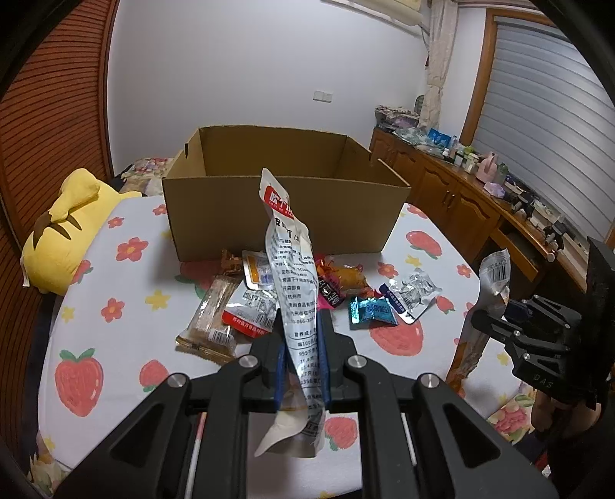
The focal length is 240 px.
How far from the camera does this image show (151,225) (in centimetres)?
32.8

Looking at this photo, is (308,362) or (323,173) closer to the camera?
(308,362)

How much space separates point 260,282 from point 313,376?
6.70 inches

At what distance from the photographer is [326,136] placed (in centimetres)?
43.9

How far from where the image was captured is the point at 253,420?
0.166 meters

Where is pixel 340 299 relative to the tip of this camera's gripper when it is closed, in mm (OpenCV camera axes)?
(38, 15, 126)

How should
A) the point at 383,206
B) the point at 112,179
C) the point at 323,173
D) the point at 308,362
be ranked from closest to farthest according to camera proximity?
the point at 308,362
the point at 383,206
the point at 323,173
the point at 112,179

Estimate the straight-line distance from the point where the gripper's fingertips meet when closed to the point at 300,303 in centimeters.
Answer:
2.5

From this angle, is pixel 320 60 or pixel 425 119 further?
pixel 425 119

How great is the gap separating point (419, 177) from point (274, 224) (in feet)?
5.867

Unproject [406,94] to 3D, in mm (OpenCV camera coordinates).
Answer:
(1020, -1632, 1833)

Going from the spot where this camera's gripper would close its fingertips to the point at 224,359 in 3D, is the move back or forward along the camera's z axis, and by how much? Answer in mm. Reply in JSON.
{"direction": "forward", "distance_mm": 71}

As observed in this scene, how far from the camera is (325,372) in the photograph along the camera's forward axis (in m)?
0.073

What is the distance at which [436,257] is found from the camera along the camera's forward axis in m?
0.390

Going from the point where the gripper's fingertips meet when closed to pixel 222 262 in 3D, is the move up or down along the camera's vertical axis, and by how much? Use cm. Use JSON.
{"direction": "up", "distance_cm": 2.5}

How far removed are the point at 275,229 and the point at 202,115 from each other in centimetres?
206.5

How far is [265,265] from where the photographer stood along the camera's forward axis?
27.9 centimetres

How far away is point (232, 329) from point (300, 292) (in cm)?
13.4

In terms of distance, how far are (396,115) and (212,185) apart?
6.956 ft

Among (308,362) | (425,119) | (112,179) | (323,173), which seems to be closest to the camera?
(308,362)

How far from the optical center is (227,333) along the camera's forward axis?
8.10 inches

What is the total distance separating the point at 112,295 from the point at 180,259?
10.8cm

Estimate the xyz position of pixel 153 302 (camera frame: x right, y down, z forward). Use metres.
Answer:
(-0.179, 0.056, 0.232)

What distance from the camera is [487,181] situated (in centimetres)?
120.9

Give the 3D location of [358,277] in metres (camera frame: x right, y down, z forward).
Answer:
(0.062, 0.027, 0.272)

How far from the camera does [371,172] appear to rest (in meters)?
0.373

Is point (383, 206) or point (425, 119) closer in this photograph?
point (383, 206)
